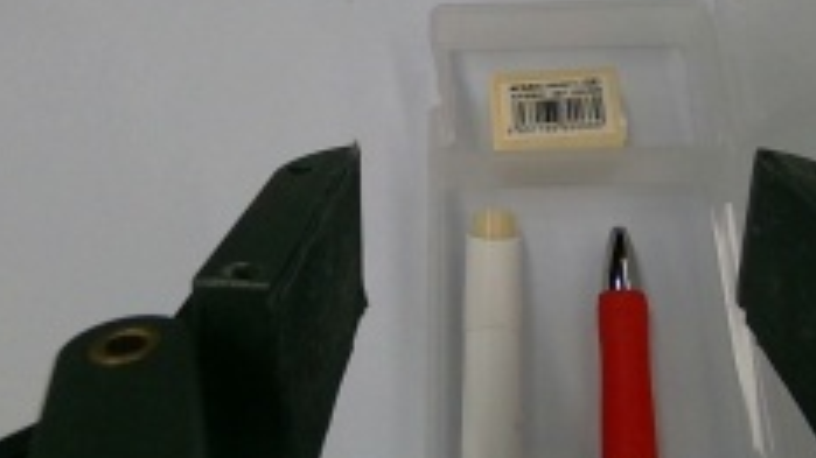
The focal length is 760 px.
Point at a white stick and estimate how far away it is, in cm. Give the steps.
Location: (492, 372)
Endpoints: (464, 386), (520, 386)
Size in pixels = 520 − 464 = 56 px
Real size ≈ 1.2 cm
Distance = focal length × real size ÷ size in pixels = 760 × 1.2 ÷ 56 = 16.3 cm
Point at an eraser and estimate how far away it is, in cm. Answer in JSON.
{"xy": [562, 106], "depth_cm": 18.7}
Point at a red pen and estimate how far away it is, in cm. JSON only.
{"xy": [625, 386], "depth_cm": 16.2}
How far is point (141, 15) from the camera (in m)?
0.220
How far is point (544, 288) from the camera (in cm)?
18.3
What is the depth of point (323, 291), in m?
0.082
